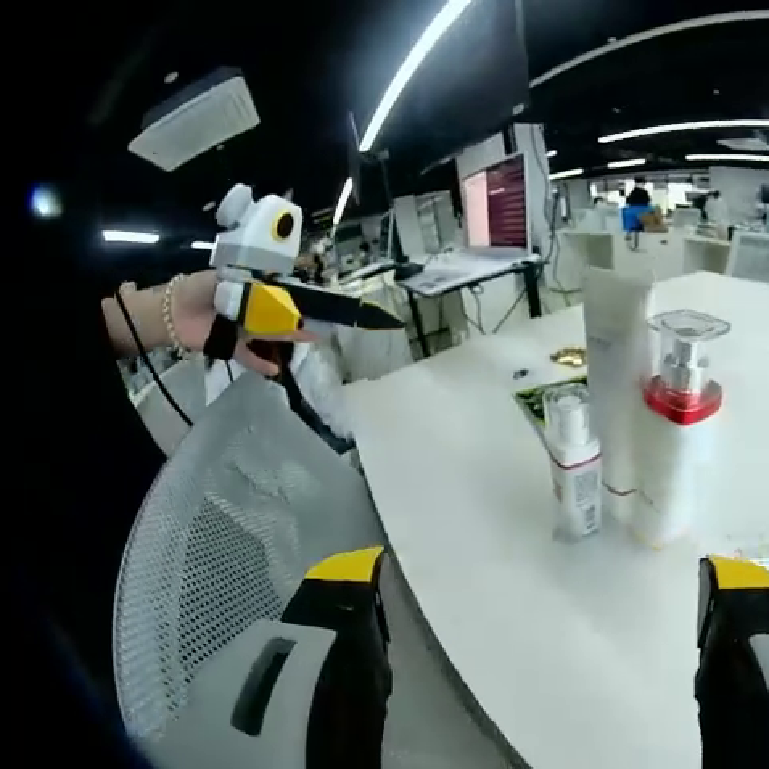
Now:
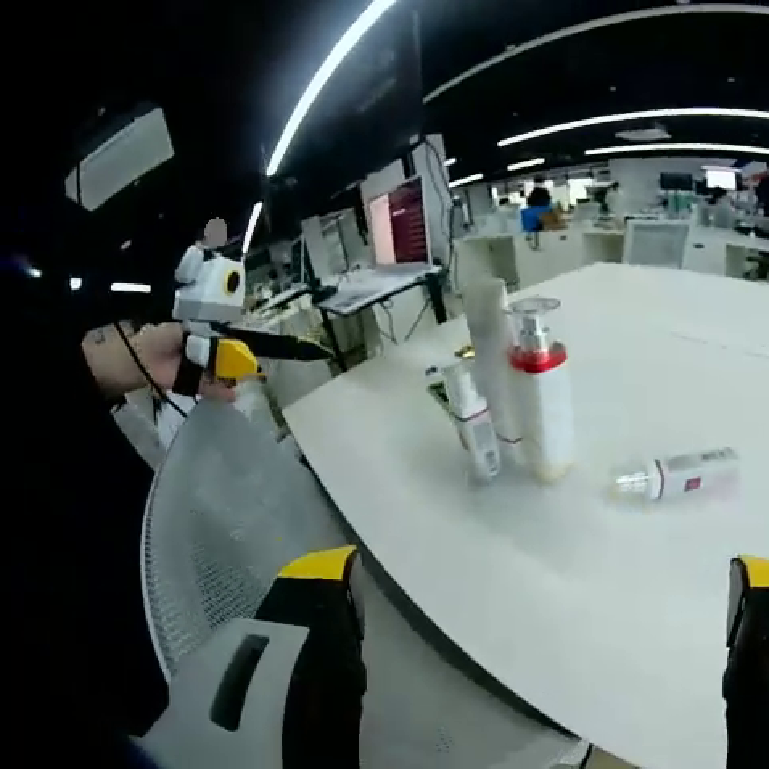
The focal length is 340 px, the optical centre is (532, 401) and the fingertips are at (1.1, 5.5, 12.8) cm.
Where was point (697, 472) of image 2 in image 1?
out of view
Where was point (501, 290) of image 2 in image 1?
[644, 294]
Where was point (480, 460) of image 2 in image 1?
[575, 514]
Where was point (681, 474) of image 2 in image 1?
out of view
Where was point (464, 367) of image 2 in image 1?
[576, 398]
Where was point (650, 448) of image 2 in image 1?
out of view
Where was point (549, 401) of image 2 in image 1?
[690, 461]
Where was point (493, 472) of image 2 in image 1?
[589, 529]
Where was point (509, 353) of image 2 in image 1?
[642, 383]
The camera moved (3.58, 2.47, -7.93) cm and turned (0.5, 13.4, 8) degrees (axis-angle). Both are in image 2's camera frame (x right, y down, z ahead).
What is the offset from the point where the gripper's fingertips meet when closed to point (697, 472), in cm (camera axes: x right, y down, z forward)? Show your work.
In image 1: out of view, so can't triangulate
Estimated depth ≈ 26.9 cm
Right of the camera ≈ 14.4 cm
Down from the camera ≈ 6.2 cm
Offset = (right, down, depth) - fingertips = (14.4, 6.2, 26.9) - (1.1, 5.5, 12.8) = (13.3, 0.7, 14.1) cm
Is that point where the fingertips would close? no
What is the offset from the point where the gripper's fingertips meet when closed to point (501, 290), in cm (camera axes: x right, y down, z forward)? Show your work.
In image 1: (644, 294)
Lens distortion: too large to triangulate
Estimated depth ≈ 25.0 cm
Right of the camera ≈ -2.4 cm
Down from the camera ≈ -8.5 cm
Offset = (right, down, depth) - fingertips = (-2.4, -8.5, 25.0) - (1.1, 5.5, 12.8) = (-3.5, -14.0, 12.2) cm
Is that point where the fingertips would close? no
